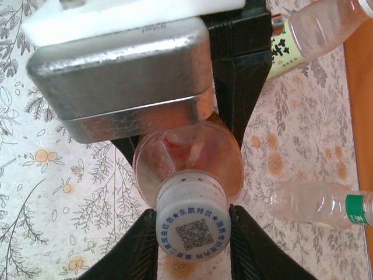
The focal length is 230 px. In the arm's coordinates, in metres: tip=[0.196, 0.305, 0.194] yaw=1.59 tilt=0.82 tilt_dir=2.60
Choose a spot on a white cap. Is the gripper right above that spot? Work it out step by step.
White cap: at (191, 233)
Going straight down, the gripper lands at: (191, 218)
Error right in the picture ≈ -0.006 m
Error up in the picture ≈ -0.004 m
Picture right, in the arm's axes = (cos(yaw), sin(yaw)) = (cos(1.59), sin(1.59)) = (-0.019, 1.000)
Picture up, in the arm's axes = (-sin(yaw), cos(yaw)) = (-1.000, -0.019)
Move = error right × picture right + error up × picture up = -0.006 × (-0.019, 1.000) + (-0.004) × (-1.000, -0.019) = (0.004, -0.006) m
Goal = tip + move = (0.196, 0.305) + (0.004, -0.006) = (0.200, 0.299) m
Length of the move = √(0.004² + (-0.006)²) = 0.007 m
Lined up (within 0.02 m)? 0.007 < 0.02, so yes
